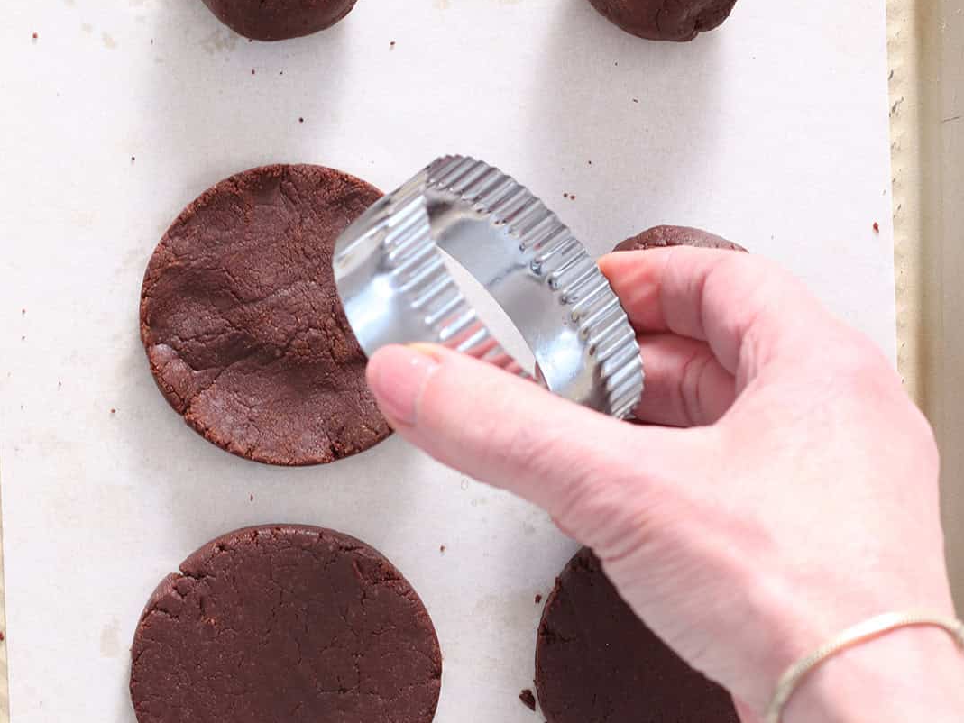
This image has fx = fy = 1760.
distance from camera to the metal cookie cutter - 0.39 meters.
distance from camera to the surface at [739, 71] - 0.44 meters.
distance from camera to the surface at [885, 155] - 0.44 meters.
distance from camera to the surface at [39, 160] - 0.43 meters.
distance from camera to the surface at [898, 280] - 0.45 meters.
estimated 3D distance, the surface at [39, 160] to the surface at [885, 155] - 0.21 meters.
